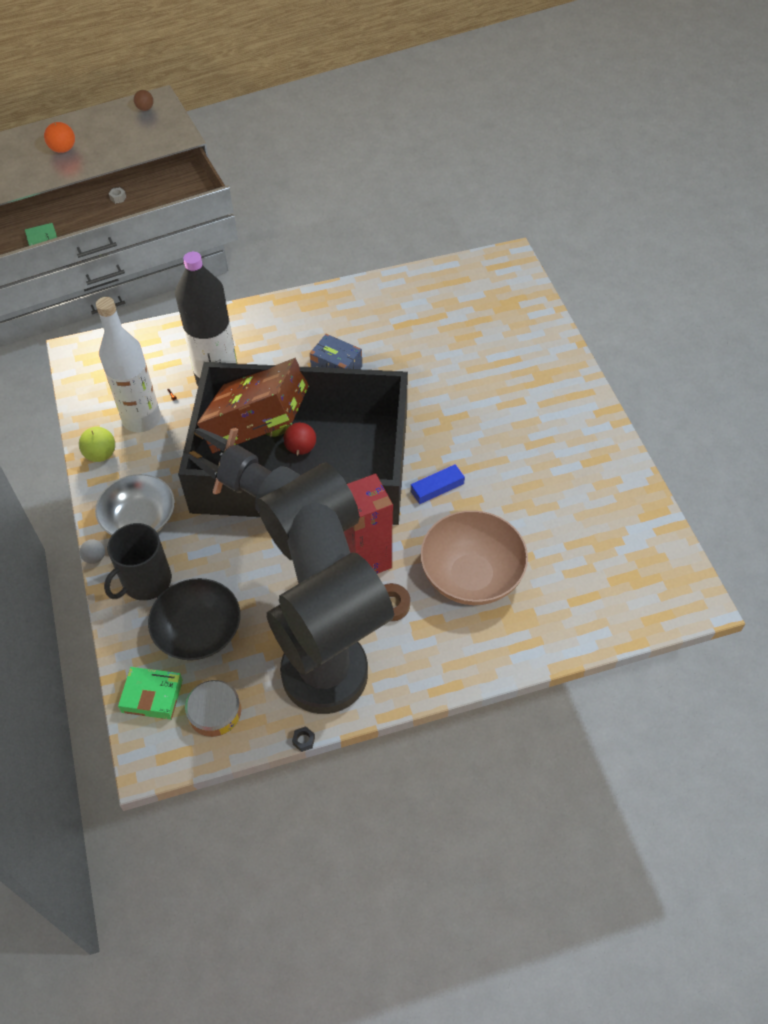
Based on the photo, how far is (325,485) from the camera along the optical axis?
150.2 centimetres

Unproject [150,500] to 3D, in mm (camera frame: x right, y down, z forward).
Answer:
(-425, -21, 1848)

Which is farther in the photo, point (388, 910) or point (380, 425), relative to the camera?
point (388, 910)

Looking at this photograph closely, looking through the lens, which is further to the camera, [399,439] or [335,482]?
[399,439]

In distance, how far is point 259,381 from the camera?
71.54 inches

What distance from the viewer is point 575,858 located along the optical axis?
7.228ft

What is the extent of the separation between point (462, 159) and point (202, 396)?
6.852 feet

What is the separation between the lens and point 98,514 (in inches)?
70.64

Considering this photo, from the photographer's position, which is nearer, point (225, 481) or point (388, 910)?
point (225, 481)

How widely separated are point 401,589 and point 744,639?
1169mm

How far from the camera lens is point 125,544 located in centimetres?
172.4

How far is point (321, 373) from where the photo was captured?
1.871 metres

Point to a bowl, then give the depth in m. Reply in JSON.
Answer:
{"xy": [474, 557], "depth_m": 1.777}

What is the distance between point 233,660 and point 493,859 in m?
0.881

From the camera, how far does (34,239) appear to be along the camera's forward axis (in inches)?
107.37

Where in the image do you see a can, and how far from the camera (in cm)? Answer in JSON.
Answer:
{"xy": [213, 708], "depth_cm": 158.8}

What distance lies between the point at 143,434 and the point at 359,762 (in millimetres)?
913

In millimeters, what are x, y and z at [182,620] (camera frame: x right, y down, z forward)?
(-340, 183, 1710)

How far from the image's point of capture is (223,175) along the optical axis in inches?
138.35
